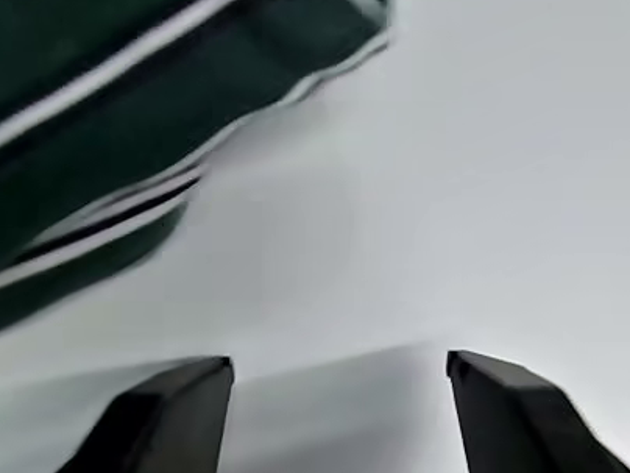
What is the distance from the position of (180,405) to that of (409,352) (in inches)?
2.27

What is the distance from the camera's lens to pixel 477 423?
0.262 ft

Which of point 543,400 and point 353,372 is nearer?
point 543,400

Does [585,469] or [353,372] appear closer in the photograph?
[585,469]

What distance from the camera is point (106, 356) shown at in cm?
11.2

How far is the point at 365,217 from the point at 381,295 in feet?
0.068

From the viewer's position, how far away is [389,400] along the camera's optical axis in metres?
0.108

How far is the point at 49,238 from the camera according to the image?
108mm

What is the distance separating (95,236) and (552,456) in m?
0.103

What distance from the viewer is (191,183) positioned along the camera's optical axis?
4.81 inches

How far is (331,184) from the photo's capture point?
0.411 feet

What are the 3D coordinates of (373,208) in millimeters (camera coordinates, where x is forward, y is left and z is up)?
(124, -15, 7)

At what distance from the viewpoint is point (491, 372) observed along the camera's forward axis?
0.078 metres

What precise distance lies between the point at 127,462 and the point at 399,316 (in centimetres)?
7.2

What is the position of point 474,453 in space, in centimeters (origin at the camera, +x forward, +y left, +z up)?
(8.0, -2.9, -4.0)

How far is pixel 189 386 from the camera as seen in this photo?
8.2 centimetres

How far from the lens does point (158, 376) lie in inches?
3.19

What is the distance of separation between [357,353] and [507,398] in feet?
0.159

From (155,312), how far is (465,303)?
0.076 metres

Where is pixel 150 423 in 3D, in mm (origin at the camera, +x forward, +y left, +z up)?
(67, 23, -27)
